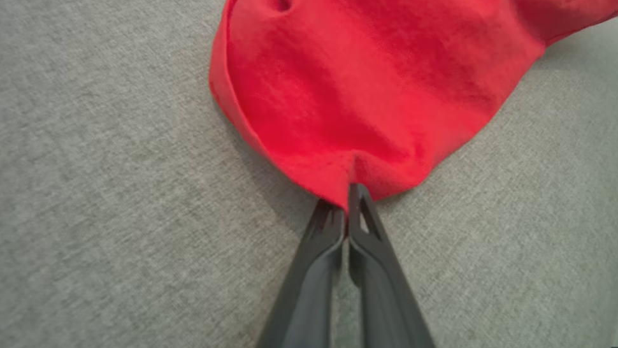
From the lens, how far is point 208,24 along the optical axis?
0.123m

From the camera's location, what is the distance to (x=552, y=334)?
0.107 metres

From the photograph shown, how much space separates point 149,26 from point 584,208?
0.679 ft

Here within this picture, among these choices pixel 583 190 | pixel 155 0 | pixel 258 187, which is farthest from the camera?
pixel 583 190

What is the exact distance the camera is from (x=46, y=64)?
0.319 ft

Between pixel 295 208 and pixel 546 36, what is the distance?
0.568 ft

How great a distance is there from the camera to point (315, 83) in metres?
0.109

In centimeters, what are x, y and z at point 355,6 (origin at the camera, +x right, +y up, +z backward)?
(1.9, 6.7, -12.5)

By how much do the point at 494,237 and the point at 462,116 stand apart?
54 mm

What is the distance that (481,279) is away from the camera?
10.6cm

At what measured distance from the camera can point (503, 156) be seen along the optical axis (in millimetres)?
135

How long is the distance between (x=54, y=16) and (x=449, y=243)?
15.4 centimetres

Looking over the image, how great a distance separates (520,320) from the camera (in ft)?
0.342

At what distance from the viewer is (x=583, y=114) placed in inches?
6.82

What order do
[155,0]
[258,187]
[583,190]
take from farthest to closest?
[583,190] → [155,0] → [258,187]

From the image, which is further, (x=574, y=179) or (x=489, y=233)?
(x=574, y=179)

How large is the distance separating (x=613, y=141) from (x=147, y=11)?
0.257 metres

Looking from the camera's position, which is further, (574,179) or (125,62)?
(574,179)

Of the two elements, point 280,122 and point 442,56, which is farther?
point 442,56

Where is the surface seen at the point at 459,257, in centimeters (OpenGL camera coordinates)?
(5.3, -3.0, -10.6)

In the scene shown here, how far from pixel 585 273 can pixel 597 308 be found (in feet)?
0.050

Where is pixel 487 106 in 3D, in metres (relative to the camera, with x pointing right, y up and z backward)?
(0.083, 0.031, -0.138)

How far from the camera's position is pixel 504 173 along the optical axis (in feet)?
0.432
